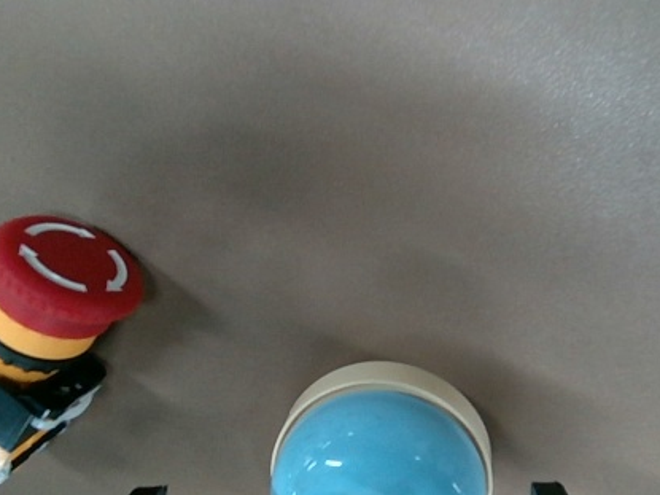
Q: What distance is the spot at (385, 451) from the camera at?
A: 149 millimeters
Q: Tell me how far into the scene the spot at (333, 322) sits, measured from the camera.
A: 176 millimeters
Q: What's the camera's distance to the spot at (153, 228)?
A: 180 millimeters
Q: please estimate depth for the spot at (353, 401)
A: 160 millimeters
